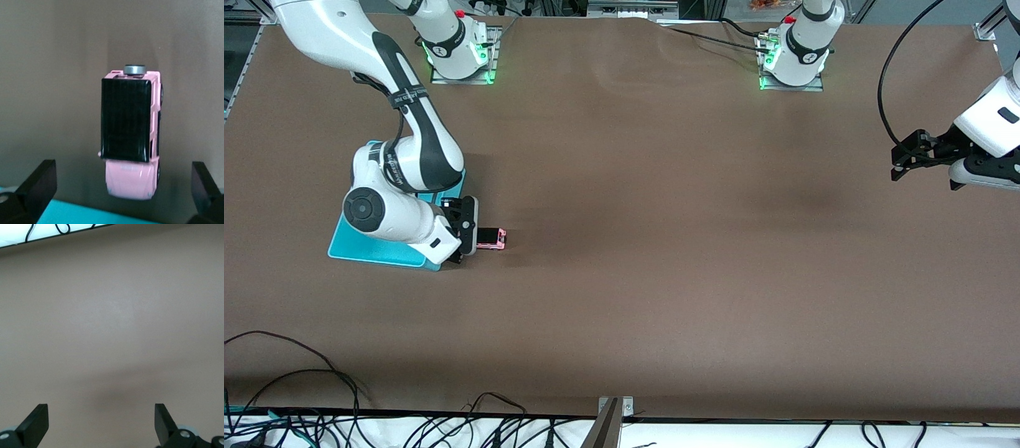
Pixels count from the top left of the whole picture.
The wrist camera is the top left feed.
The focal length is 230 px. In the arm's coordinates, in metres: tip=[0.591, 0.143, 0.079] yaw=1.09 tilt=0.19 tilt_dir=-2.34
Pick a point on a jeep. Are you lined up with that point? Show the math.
Jeep: pixel (129, 138)
Spot straight below the gripper: (133, 153)
Error right in the picture: about -0.003 m
Error up in the picture: about 0.013 m
Picture right, in the arm's axes = (cos(yaw), sin(yaw)) = (cos(1.09), sin(1.09)) = (0.462, 0.887)
Picture up, in the arm's axes = (-sin(yaw), cos(yaw)) = (-0.887, 0.462)
Move = error right * picture right + error up * picture up = -0.003 * (0.462, 0.887) + 0.013 * (-0.887, 0.462) = (-0.013, 0.003) m
Target = tip + move = (0.591, 0.143) + (-0.013, 0.003) = (0.578, 0.146) m
Length of the move = sqrt((-0.013)^2 + 0.003^2) = 0.013 m
Lined up (within 0.02 m)? 0.013 < 0.02, so yes
